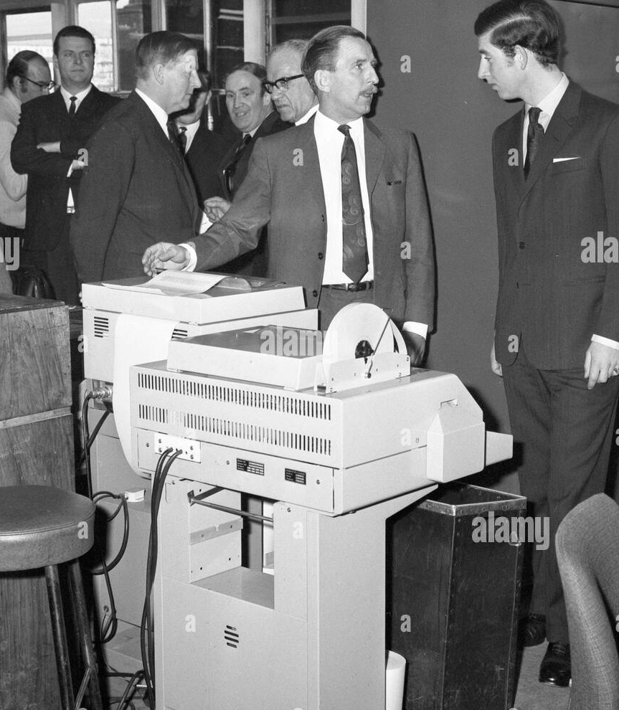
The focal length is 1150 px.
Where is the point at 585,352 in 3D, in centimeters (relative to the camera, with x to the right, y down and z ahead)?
(73, -1, 305)

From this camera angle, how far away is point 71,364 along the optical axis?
9.55 feet

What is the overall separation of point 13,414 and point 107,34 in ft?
14.6

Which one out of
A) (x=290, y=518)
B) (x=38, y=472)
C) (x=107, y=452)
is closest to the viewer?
(x=290, y=518)

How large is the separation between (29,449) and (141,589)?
657mm

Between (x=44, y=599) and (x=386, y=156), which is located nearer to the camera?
(x=44, y=599)

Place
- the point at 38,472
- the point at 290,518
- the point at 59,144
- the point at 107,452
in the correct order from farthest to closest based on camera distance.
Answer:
the point at 59,144 → the point at 107,452 → the point at 38,472 → the point at 290,518

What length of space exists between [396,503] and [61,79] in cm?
353

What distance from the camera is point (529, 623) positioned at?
131 inches

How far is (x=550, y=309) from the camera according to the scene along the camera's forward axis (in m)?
3.09

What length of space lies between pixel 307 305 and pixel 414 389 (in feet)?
3.27

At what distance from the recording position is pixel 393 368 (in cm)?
229

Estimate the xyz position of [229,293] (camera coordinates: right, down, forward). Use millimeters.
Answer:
(-185, -142, 2662)

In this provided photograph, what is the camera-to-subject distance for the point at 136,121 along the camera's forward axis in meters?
3.55

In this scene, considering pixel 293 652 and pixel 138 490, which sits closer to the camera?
pixel 293 652

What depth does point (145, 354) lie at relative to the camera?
264cm

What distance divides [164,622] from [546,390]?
1271mm

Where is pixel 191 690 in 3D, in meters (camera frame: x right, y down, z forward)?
(-0.27, 0.75, 2.56)

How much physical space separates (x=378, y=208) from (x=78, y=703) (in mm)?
1668

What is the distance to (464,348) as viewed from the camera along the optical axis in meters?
3.91

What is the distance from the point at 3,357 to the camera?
8.59 ft

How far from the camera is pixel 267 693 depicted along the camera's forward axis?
240 cm

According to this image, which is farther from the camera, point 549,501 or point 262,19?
point 262,19
